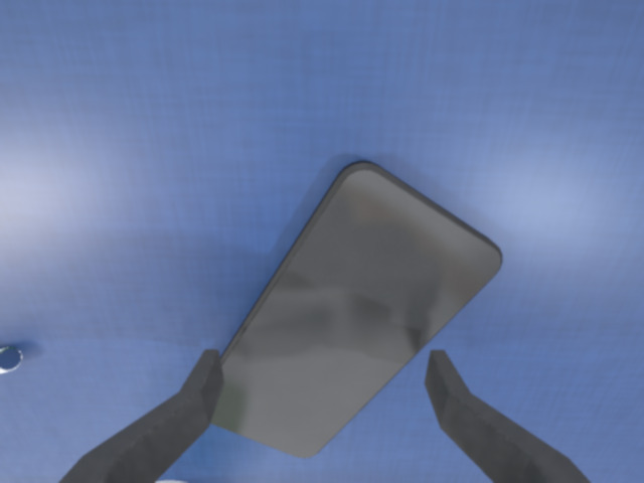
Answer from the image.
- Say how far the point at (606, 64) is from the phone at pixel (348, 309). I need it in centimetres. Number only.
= 11.5
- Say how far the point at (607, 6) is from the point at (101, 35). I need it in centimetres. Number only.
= 14.9
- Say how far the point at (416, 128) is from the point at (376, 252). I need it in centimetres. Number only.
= 4.4
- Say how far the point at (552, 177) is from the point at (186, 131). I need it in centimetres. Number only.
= 12.8
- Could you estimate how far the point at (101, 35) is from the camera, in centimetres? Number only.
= 9.2
